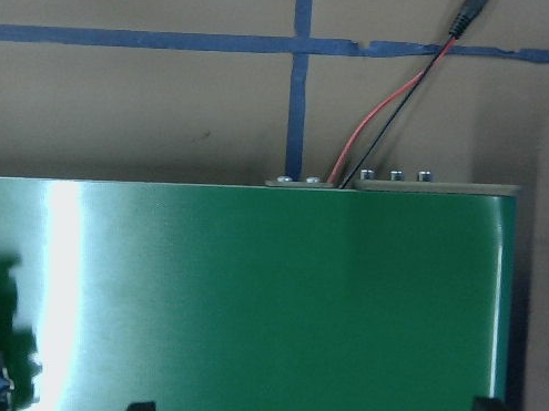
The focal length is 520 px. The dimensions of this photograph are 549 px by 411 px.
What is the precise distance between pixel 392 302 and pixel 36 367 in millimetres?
184

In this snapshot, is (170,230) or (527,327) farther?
(527,327)

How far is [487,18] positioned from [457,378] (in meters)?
0.212

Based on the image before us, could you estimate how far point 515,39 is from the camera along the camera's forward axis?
315mm

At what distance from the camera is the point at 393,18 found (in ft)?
1.042

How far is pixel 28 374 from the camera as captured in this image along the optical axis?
0.262m

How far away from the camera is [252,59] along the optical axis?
0.322 m

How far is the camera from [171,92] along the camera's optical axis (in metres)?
0.325

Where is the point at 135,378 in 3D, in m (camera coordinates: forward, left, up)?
(0.259, 0.071, -0.088)

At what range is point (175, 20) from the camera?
32.4 cm

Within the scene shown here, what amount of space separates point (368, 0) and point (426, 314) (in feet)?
0.625

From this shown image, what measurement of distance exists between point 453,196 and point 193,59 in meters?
0.178

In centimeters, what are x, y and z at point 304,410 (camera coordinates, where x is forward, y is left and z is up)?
(25.5, -1.5, -10.3)

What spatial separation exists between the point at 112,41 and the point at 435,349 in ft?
0.856

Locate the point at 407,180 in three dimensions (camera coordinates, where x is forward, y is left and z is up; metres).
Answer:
(0.320, -0.082, 0.016)

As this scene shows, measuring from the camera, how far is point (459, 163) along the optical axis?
12.53 inches

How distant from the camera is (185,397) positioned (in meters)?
0.258

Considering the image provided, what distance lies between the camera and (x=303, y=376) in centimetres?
25.5

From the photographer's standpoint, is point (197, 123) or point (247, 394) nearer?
point (247, 394)

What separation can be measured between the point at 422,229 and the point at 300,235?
0.059m

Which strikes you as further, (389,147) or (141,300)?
(389,147)
